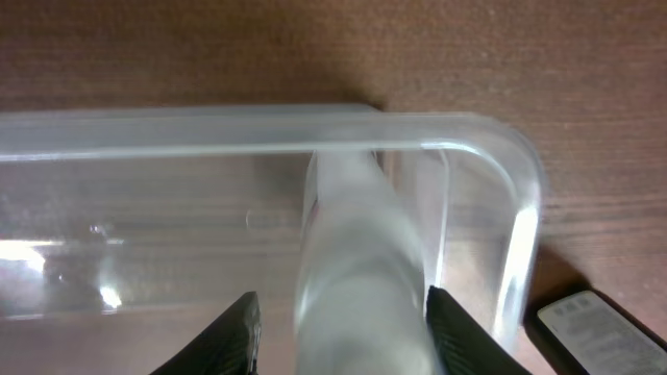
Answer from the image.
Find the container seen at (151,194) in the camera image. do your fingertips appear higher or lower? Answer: Lower
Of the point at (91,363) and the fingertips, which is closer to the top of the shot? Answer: The fingertips
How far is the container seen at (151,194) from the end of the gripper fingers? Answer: Approx. 0.123m
